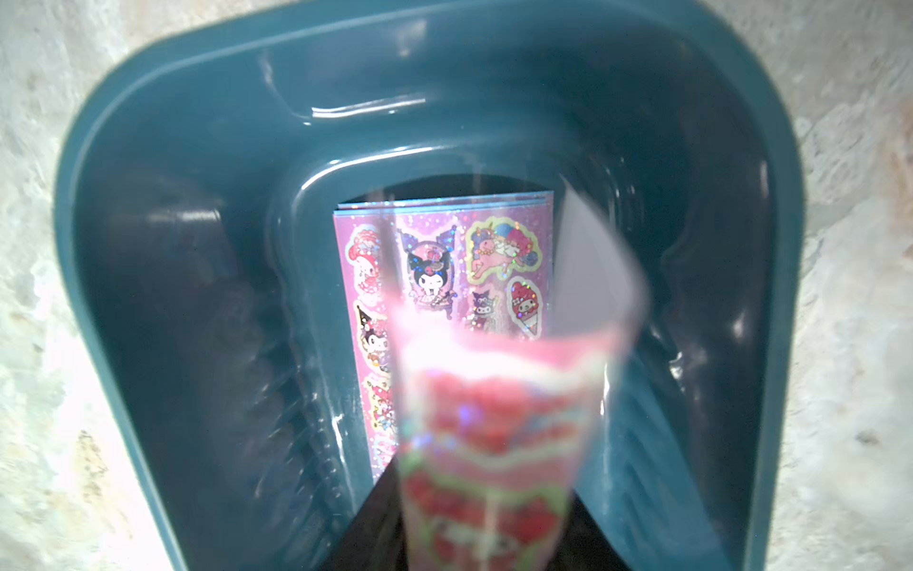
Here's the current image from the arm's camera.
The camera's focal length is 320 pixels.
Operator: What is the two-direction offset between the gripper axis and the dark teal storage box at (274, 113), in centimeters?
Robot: 5.5 centimeters left, 8.7 centimeters up
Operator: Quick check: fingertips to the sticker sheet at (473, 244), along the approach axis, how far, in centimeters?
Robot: 4.9 centimeters
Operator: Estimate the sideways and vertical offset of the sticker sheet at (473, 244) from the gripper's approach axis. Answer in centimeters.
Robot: 0.2 centimeters right, 4.6 centimeters up
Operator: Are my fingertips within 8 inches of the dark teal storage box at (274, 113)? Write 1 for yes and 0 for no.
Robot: 1
